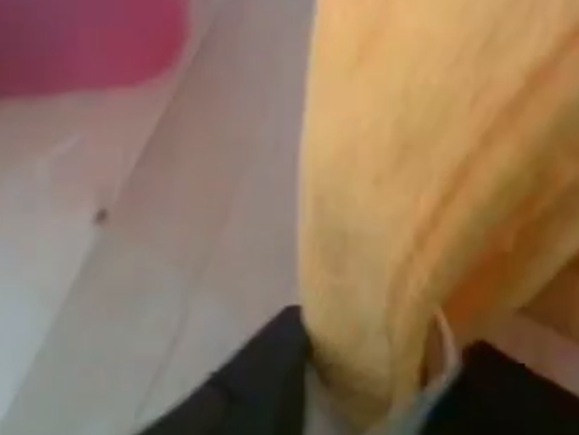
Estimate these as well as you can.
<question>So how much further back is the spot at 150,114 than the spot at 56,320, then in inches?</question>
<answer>1.1 inches</answer>
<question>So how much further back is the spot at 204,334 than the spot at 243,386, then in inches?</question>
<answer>2.1 inches</answer>
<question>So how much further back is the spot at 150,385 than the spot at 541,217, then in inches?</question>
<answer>1.9 inches</answer>
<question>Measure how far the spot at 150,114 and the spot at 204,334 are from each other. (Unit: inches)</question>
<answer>2.6 inches</answer>
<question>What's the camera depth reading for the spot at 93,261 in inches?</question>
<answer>5.3 inches</answer>
